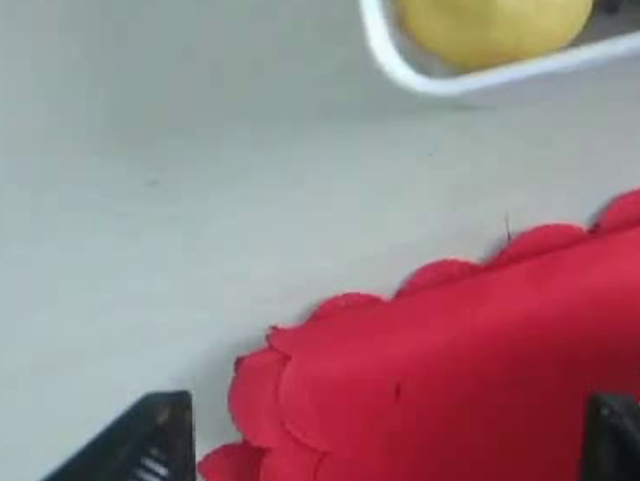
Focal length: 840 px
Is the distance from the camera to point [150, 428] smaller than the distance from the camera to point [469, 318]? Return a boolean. true
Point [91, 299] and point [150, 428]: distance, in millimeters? 244 mm
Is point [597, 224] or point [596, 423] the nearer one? point [596, 423]
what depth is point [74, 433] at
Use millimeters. 339 mm
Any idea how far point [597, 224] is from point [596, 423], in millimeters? 194 mm
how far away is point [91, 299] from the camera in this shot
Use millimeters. 338 mm
